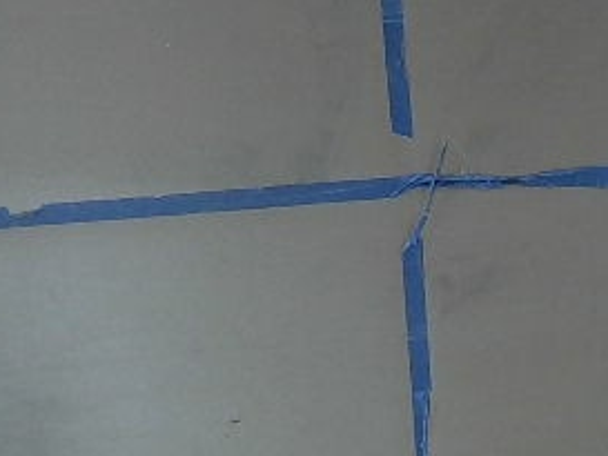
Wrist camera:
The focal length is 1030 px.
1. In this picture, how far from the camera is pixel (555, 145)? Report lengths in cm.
Close to 48.4 cm.
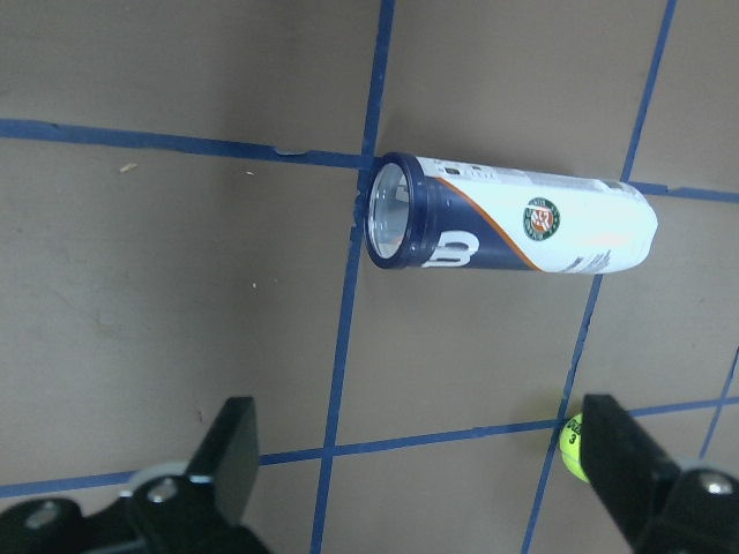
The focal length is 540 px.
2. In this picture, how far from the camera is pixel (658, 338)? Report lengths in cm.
Close to 55.4 cm.
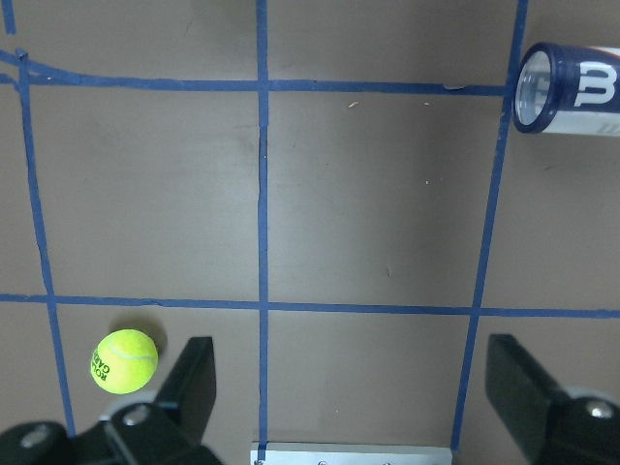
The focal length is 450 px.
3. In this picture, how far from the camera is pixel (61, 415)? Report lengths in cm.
Close to 56.1 cm.
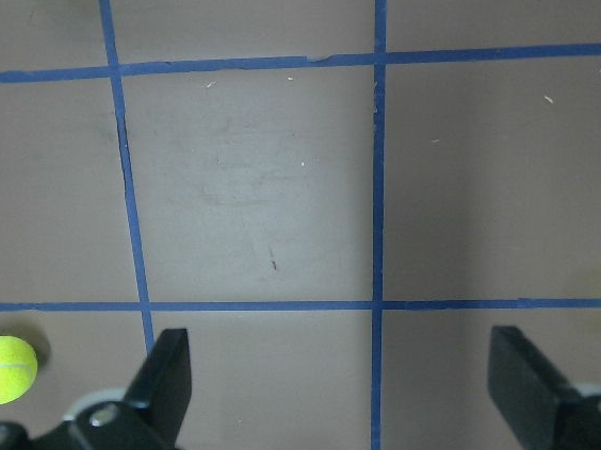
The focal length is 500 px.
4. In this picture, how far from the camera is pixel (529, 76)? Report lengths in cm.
Close to 42.8 cm.
